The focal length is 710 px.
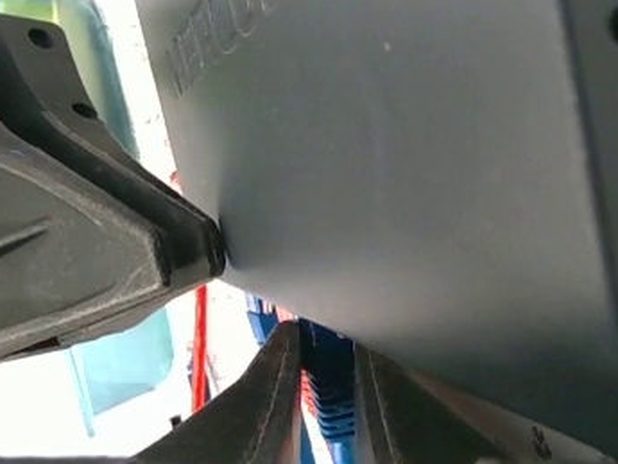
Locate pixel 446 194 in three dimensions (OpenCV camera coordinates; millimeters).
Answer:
(14, -4, 71)

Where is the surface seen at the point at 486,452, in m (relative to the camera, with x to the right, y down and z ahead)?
(0.021, 0.026, 0.080)

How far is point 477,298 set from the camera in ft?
0.222

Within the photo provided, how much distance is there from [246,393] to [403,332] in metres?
0.029

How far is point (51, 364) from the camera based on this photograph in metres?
0.728

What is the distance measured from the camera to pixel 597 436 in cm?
5.6

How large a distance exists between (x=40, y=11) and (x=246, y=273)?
0.422 metres

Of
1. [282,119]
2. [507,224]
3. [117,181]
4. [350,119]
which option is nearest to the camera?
[507,224]

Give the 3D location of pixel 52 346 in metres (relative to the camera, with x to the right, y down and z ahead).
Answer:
(-0.074, 0.033, 0.206)

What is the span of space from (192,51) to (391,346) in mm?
90

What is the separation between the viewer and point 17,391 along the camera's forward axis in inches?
28.38

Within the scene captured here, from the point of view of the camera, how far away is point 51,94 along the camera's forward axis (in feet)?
0.659

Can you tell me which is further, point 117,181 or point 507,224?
point 117,181

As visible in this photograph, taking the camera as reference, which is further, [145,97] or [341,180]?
[145,97]

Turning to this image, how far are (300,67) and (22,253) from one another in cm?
9.8

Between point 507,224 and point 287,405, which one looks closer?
point 507,224

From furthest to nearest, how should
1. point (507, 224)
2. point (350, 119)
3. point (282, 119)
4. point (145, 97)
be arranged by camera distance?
point (145, 97)
point (282, 119)
point (350, 119)
point (507, 224)

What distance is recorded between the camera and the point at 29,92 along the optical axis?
0.197m

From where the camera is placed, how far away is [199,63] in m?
0.148

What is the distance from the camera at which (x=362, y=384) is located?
0.359 feet

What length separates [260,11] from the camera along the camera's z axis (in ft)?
0.357

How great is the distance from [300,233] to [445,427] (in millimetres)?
41

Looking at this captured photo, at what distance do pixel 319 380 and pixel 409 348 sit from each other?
55mm
